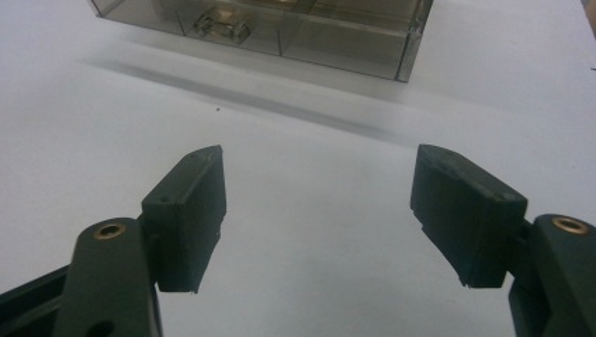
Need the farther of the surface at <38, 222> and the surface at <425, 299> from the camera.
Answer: surface at <38, 222>
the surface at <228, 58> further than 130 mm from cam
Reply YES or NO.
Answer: YES.
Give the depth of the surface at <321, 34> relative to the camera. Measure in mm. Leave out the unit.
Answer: 169
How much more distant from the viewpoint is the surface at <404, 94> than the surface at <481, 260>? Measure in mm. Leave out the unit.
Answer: 146
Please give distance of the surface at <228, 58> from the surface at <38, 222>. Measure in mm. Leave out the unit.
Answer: 170
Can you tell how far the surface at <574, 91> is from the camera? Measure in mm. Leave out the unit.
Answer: 221
